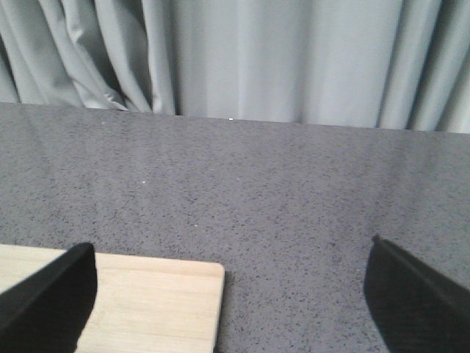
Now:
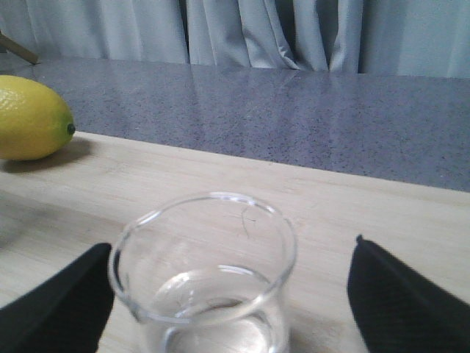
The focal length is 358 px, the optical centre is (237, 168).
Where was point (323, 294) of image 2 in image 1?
out of view
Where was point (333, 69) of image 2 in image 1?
[155, 111]
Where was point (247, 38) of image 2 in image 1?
[75, 83]
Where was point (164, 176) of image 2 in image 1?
[4, 282]
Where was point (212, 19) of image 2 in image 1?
[36, 68]
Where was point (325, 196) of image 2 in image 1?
[123, 283]
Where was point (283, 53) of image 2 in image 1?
[109, 98]
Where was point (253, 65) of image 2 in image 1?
[86, 106]
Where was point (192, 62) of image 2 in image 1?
[23, 101]
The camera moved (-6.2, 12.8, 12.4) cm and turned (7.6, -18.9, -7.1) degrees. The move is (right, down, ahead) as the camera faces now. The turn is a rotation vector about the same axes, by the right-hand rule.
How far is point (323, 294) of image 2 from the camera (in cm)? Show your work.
Match in image 1: out of view, so can't triangulate
Estimated depth: about 15.1 cm
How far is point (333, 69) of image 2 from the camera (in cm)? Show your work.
Match in image 1: (155, 111)
Lens distortion: small
With the camera's turn undone = (155, 111) rotated by (-7.6, 18.9, 7.1) degrees = (279, 158)
Parallax in y = 158 - 69 = 89 px
Pixels from centre = 158 - 168 = -10 px
Depth = (focal length * move down - pixels from centre * move ahead) / parallax = (358 * 12.8 - (-10) * 12.4) / 89 = (4582.4 - (-124)) / 89 = 4706.4 / 89 = 52.9 cm
